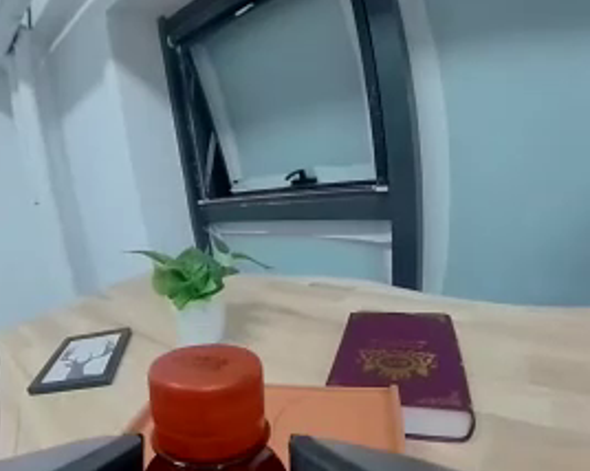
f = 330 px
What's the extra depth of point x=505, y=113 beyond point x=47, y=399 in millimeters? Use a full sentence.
Seen from the camera, point x=505, y=113 lies further off than point x=47, y=399 by about 468 mm.
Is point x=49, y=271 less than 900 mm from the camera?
no
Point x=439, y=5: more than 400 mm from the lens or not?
yes
